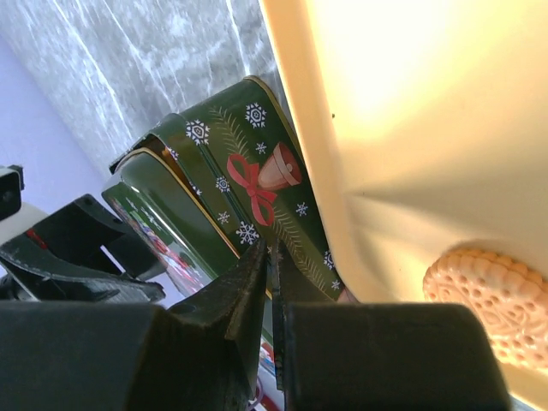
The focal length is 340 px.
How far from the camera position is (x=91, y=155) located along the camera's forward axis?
2.271ft

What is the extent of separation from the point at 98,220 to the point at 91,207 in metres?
0.015

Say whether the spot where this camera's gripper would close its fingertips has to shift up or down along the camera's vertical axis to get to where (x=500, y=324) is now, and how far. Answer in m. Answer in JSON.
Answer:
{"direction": "down", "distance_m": 0.023}

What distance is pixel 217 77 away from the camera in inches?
7.04

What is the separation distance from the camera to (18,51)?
1.972 feet

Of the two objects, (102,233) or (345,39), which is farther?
(102,233)

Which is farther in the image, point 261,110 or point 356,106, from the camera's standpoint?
point 261,110

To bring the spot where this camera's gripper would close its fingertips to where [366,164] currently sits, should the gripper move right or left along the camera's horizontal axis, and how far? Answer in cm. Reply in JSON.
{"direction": "right", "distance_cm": 3.9}

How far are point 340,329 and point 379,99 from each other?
0.095 meters

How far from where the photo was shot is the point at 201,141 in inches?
5.70

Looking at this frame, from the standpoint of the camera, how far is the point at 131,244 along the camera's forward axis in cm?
31.5

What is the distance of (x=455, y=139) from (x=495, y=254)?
43mm

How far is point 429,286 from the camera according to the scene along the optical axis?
0.428 ft

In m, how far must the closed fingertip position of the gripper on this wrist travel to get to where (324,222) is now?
0.029

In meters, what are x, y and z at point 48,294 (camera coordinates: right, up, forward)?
(-0.182, -0.071, 0.261)

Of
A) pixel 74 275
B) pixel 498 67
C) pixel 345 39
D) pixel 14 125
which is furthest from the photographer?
pixel 14 125

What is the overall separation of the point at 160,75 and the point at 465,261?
21.3 cm

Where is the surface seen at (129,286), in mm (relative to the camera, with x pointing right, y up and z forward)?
(-117, -64, 260)

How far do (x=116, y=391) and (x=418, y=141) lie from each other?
106mm

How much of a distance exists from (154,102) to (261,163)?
0.503ft

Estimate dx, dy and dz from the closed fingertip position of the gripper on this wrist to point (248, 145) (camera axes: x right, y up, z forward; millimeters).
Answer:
(-9, 45, 4)

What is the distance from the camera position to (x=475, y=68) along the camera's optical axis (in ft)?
0.277

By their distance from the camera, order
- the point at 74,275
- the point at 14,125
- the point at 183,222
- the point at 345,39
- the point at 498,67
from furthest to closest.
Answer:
1. the point at 14,125
2. the point at 74,275
3. the point at 183,222
4. the point at 345,39
5. the point at 498,67

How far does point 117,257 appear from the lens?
0.322 m

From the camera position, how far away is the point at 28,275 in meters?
0.253

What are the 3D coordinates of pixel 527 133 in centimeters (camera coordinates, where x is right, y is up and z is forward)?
(6.3, 1.8, 8.4)

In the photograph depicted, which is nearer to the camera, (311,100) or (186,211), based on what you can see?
(311,100)
